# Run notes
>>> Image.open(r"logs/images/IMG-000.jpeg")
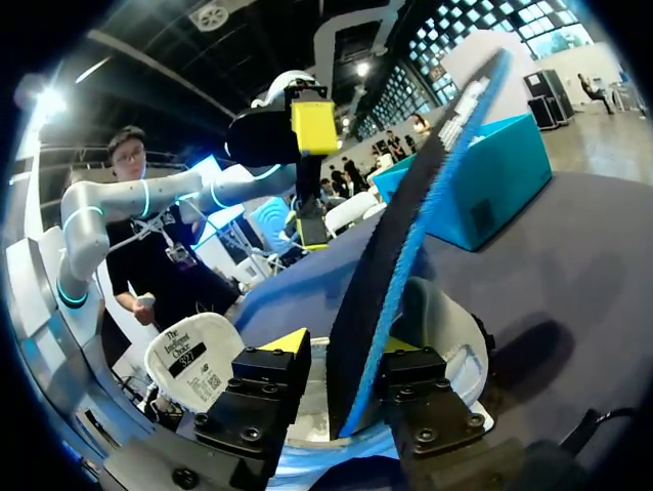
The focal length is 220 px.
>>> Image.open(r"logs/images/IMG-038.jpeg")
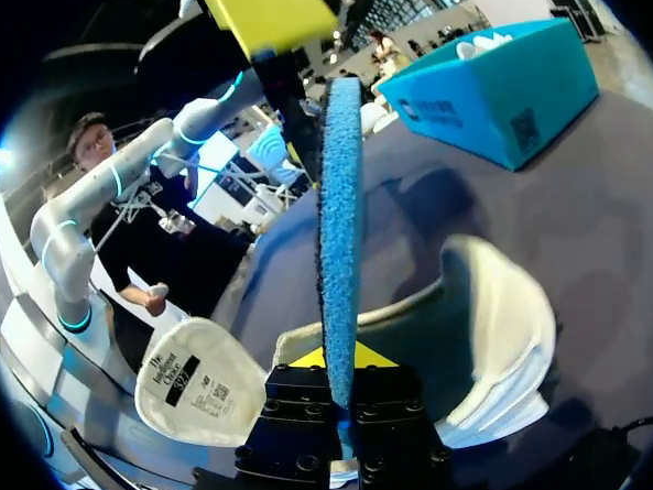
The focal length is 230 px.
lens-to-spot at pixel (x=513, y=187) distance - 0.19 meters
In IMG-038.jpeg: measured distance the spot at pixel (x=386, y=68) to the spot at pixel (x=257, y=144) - 1.96 meters
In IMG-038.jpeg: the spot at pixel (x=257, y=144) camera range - 2.93 meters
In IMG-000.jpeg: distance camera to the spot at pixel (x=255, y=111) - 0.18 meters
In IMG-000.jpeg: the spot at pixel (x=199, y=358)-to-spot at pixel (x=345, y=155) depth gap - 6.24 meters
